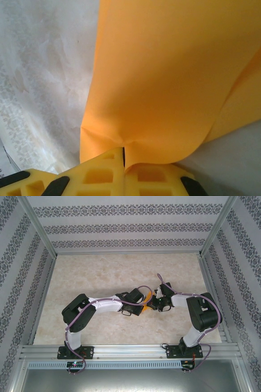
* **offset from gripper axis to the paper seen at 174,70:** Right by 2 centimetres, up by 5 centimetres
